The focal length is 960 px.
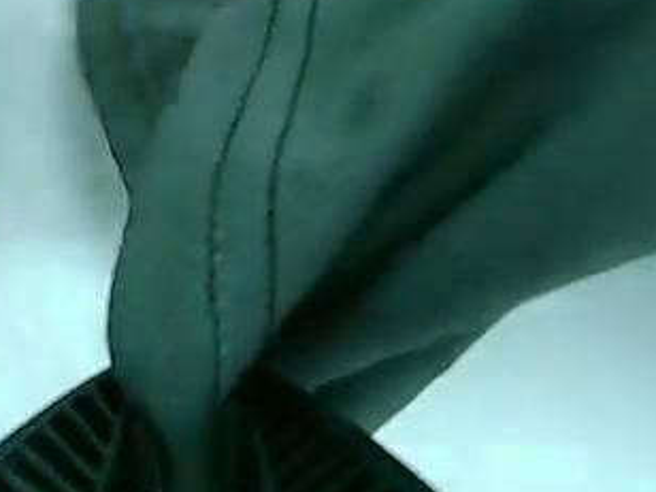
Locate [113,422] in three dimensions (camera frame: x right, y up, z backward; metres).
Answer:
(-0.026, -0.021, -0.115)

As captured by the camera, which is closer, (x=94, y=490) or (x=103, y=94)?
(x=94, y=490)

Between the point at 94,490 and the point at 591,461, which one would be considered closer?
the point at 94,490

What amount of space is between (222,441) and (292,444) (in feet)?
0.05

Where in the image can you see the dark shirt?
[416,177]

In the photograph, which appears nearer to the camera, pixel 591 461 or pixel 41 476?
pixel 41 476

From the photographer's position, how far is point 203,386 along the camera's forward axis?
4.79 inches

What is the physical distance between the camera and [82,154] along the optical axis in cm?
25.0

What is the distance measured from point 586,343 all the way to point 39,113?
0.15 meters

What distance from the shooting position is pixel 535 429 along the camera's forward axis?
0.852 feet

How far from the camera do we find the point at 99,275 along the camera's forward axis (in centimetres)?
25.6

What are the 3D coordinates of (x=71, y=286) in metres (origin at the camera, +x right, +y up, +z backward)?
(-0.070, -0.011, -0.257)

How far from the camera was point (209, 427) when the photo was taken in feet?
0.40

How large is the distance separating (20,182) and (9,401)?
0.06 meters

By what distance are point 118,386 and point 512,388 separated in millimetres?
155

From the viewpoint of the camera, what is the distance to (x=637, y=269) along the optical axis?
0.25 m

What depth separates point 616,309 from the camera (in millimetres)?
252

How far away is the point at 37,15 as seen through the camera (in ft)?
0.79
